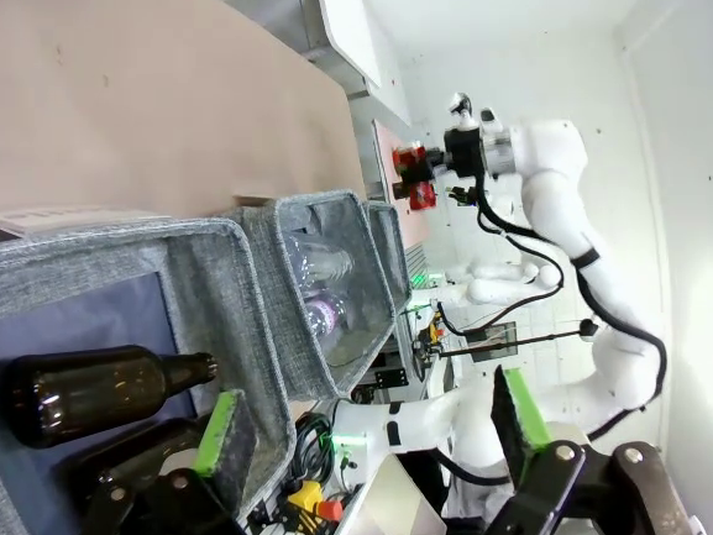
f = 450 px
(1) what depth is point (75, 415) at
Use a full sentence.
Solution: Point (75, 415) has a depth from the camera of 0.22 m.
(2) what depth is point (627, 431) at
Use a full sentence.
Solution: Point (627, 431) appears at a camera distance of 3.42 m.
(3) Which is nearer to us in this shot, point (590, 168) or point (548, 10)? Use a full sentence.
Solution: Depth-wise, of point (590, 168) and point (548, 10), the nearer is point (548, 10).
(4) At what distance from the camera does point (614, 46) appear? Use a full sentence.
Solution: Point (614, 46) has a depth from the camera of 2.97 m.
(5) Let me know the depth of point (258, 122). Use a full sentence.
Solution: The photo places point (258, 122) at a depth of 0.61 m.
